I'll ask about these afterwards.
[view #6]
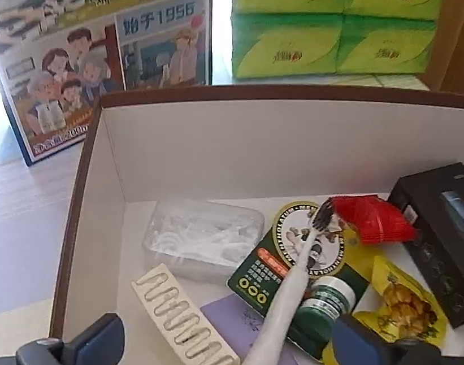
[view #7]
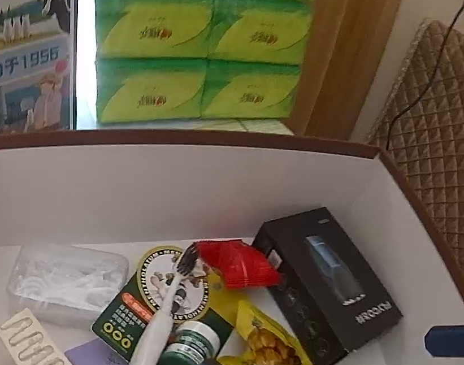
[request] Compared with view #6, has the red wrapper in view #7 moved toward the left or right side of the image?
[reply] left
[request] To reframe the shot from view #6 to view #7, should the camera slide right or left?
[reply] right
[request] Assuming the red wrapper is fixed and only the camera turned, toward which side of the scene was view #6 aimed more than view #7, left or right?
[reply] left
